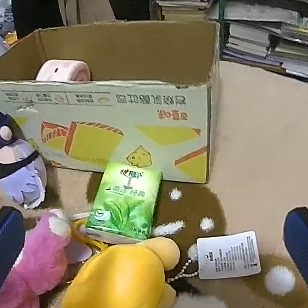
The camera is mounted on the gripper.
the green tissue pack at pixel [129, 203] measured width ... 2.1 inches
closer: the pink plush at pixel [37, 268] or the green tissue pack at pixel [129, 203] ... the pink plush
